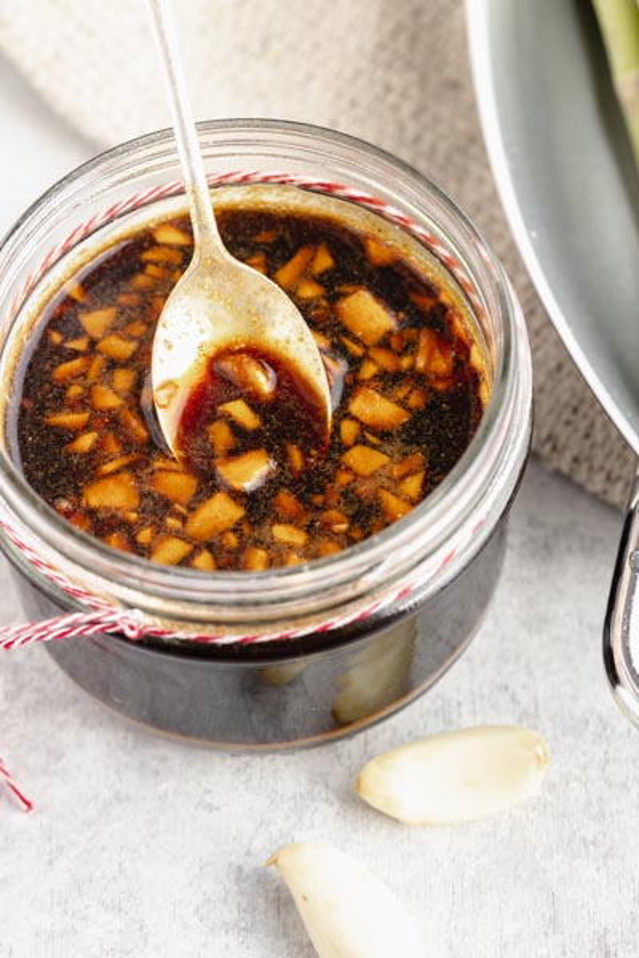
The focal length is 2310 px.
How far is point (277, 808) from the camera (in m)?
0.38
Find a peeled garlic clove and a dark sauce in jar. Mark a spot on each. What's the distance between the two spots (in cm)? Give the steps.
Peeled garlic clove: pixel (456, 775), depth: about 37.1 cm
Dark sauce in jar: pixel (251, 401), depth: about 35.6 cm
Gap in the image plane: about 6.8 cm
Depth gap = 37.1 - 35.6 = 1.5 cm
Straight-line distance = sqrt(gap in the image plane^2 + depth gap^2) = sqrt(6.8^2 + 1.5^2) = 7.0 cm
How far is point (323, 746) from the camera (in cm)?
37.9
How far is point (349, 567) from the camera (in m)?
0.33
